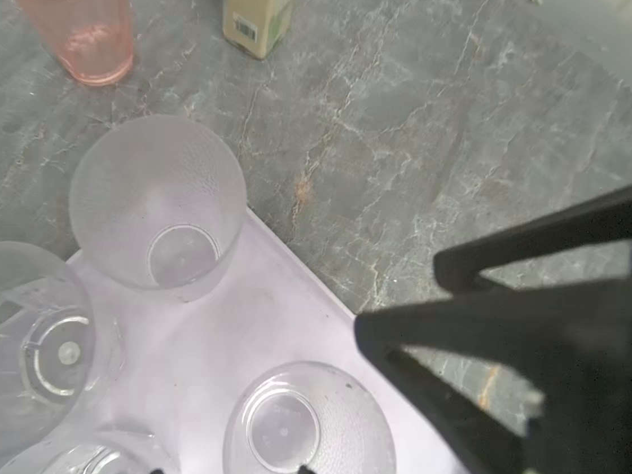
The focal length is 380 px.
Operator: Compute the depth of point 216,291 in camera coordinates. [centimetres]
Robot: 24.5 centimetres
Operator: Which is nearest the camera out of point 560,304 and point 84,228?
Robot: Point 560,304
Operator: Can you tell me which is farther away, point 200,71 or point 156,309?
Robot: Point 200,71
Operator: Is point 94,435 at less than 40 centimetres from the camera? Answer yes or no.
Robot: Yes
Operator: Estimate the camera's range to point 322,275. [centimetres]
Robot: 26.9 centimetres
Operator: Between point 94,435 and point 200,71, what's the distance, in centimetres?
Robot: 25.8 centimetres
